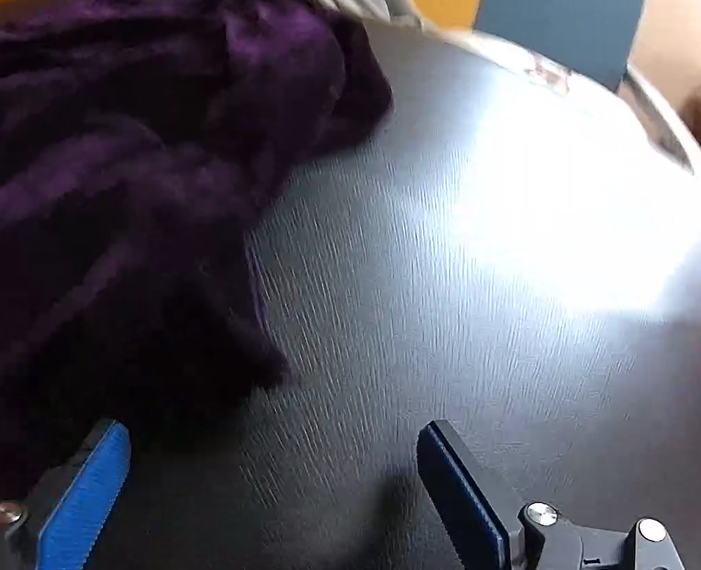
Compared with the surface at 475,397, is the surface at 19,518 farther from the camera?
No.
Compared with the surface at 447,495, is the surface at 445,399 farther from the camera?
Yes.
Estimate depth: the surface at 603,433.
Approximately 17.0 centimetres.
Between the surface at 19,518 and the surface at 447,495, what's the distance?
Approximately 10.1 centimetres.
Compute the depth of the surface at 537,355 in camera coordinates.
Approximately 19.1 centimetres.
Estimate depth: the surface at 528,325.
Approximately 20.0 centimetres.
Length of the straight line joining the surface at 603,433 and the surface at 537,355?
Approximately 5.2 centimetres.
